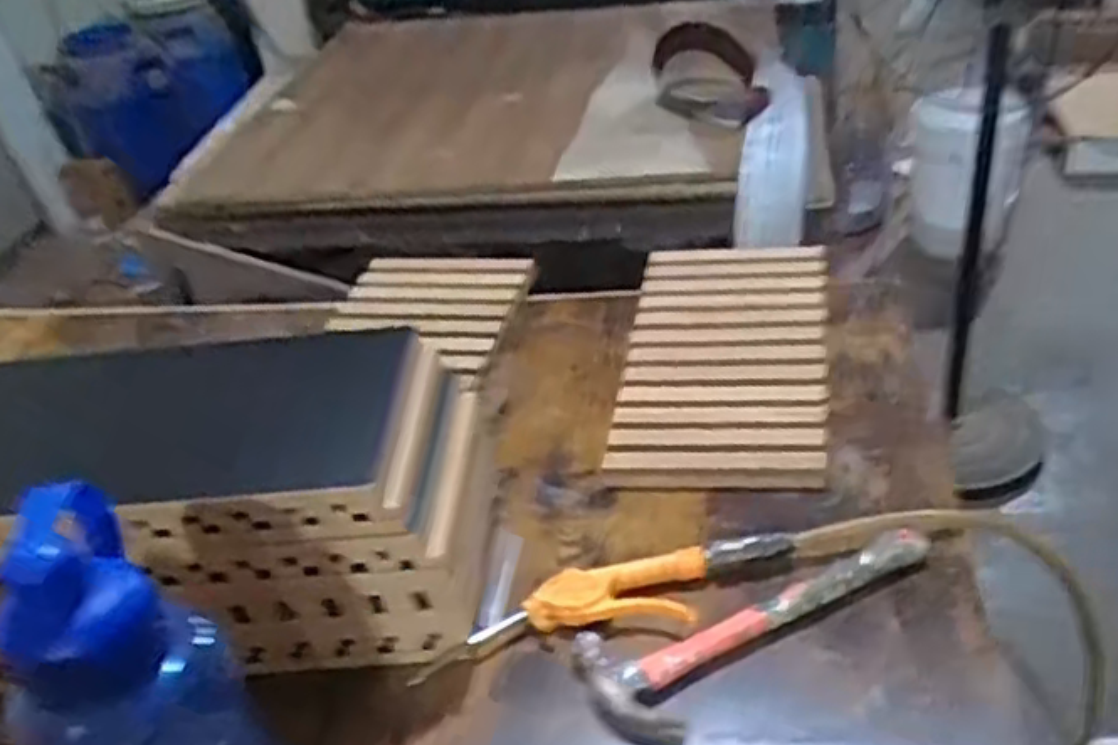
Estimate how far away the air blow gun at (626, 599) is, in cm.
72.6
